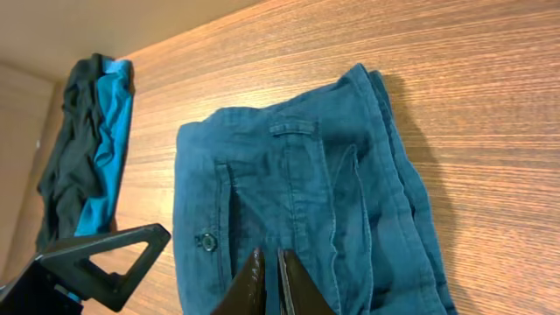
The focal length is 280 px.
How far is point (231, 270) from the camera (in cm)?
24.2
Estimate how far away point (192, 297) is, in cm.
25.3
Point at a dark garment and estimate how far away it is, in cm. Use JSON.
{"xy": [68, 183], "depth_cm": 54.0}
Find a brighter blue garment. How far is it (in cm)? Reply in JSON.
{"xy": [114, 83], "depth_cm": 55.6}
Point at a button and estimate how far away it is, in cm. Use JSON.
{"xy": [208, 240], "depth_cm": 25.0}
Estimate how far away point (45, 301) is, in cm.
17.7
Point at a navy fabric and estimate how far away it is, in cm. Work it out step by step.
Location: (298, 179)
Edges: (174, 244), (423, 184)
Apparent size = √((423 - 174)² + (244 - 184)²) = 256 px
Actual size ≈ 22.7 cm
Depth = focal length · actual size / apparent size = 280 · 22.7 / 256 = 24.8 cm
